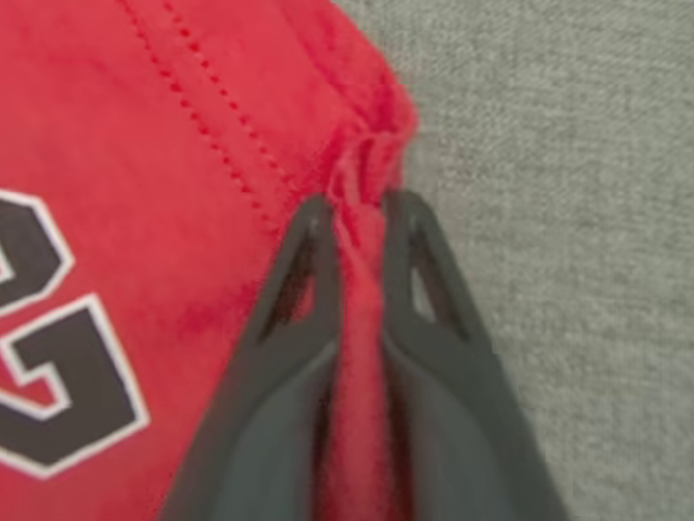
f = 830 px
Input: Give me the depth of the surface at (112, 85).
[A] 12.5 cm [B] 7.2 cm
Output: [A] 12.5 cm
Input: Next, the distance between the surface at (122, 86) and the surface at (496, 250).
[A] 1.3 cm [B] 6.1 cm [C] 2.9 cm [D] 0.6 cm
Output: [B] 6.1 cm
Input: distance camera the surface at (191, 32)
[A] 12.4 cm [B] 6.6 cm
Output: [A] 12.4 cm
Input: Estimate depth: the surface at (433, 115).
[A] 3.1 cm [B] 12.7 cm [C] 4.9 cm [D] 7.9 cm
Output: [B] 12.7 cm
Input: How far into the scene is the surface at (497, 230), counting from the camera?
[A] 22.8 cm [B] 12.3 cm
Output: [B] 12.3 cm
Input: Check: the surface at (496, 250) nearer than 30 cm to camera?
[A] No [B] Yes
Output: [B] Yes
